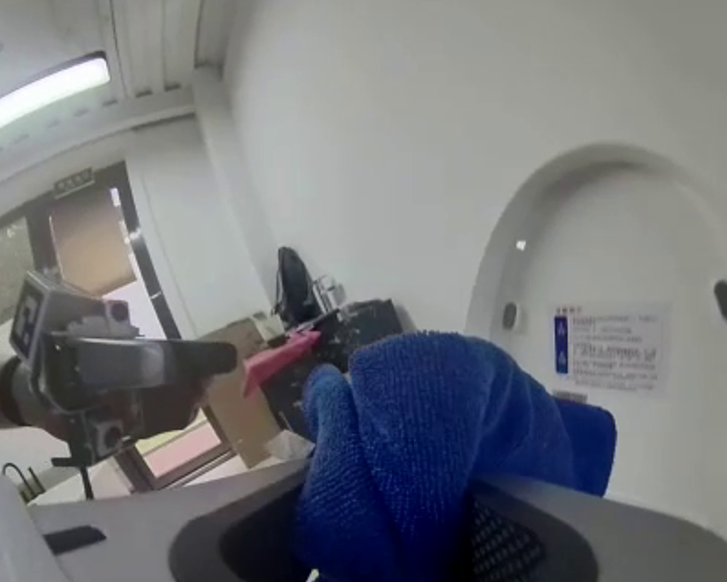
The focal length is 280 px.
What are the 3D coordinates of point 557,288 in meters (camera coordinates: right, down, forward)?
(0.244, -0.007, 0.302)

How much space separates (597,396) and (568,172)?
0.916 ft

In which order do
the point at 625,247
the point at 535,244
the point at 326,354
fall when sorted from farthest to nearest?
the point at 326,354
the point at 535,244
the point at 625,247

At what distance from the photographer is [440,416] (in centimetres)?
7.5

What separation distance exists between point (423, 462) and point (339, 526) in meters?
0.032

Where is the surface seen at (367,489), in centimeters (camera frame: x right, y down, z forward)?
(0.0, 5.9, 7.0)

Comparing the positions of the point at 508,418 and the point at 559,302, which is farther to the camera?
the point at 559,302

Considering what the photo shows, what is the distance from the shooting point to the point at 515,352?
14.22 inches

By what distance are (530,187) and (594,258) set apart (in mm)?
117

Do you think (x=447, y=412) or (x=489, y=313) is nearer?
(x=447, y=412)

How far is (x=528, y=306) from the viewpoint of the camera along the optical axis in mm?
338

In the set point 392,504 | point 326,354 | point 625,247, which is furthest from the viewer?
point 326,354

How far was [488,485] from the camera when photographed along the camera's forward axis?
68 millimetres

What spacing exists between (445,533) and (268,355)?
75.5cm

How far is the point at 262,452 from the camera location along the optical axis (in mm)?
1886

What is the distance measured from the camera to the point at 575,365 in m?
0.288

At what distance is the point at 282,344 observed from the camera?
80.7cm

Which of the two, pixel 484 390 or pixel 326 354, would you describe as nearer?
pixel 484 390

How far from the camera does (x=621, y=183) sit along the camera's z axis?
0.719 ft

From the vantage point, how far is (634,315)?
0.733 ft

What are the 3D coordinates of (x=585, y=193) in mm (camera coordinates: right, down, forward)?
(253, -120, 258)

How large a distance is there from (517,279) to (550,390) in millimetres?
166

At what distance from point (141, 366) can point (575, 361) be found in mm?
430
